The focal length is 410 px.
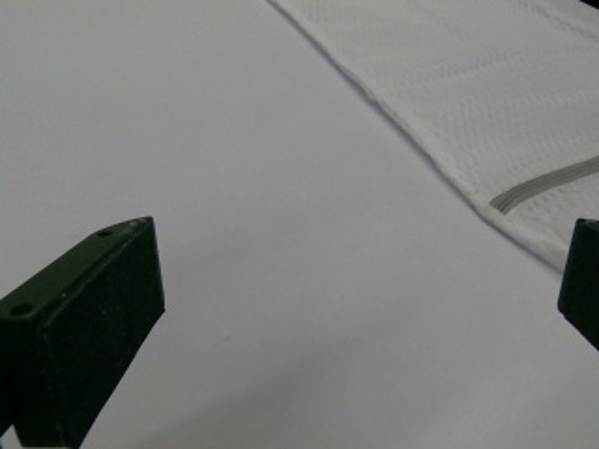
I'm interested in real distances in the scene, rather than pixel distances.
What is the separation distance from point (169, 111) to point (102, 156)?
0.162 ft

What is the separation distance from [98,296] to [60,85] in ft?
0.750

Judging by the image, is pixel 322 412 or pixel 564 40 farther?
pixel 564 40

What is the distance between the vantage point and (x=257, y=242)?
18.6 centimetres

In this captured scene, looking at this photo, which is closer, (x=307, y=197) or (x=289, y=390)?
(x=289, y=390)

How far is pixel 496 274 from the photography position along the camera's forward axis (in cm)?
18.4

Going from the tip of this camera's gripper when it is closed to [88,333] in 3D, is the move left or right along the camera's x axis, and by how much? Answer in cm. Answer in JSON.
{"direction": "left", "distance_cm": 5.0}

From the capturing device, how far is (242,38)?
30.9 cm

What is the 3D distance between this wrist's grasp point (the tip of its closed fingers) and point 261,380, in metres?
0.066

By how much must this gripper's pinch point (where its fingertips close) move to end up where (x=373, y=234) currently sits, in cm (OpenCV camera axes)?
(2.0, -0.1, 8.2)

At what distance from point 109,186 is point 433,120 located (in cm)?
19.7

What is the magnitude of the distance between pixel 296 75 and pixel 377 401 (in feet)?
0.715

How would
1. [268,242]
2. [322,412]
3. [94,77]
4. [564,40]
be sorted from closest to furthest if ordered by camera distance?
[322,412] < [268,242] < [94,77] < [564,40]

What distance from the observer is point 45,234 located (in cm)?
18.0

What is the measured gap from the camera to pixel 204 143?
227 millimetres

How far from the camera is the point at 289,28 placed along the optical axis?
325 millimetres

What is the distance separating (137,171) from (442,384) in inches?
6.74

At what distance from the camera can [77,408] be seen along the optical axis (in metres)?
0.065

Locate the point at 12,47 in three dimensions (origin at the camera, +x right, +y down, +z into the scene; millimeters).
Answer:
(-187, -115, 270)

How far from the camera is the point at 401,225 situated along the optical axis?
199 millimetres

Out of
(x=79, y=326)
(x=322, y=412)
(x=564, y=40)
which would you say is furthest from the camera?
(x=564, y=40)

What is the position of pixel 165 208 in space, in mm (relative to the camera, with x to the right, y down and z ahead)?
(-63, -8, 194)

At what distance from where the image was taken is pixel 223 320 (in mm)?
159

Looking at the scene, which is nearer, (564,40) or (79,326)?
(79,326)

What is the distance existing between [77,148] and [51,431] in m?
0.185

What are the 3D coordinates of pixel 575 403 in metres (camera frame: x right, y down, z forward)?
(0.105, 0.068, 0.148)

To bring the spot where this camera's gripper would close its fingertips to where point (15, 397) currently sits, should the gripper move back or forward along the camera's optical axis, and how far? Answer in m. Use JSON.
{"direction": "back", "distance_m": 0.051}
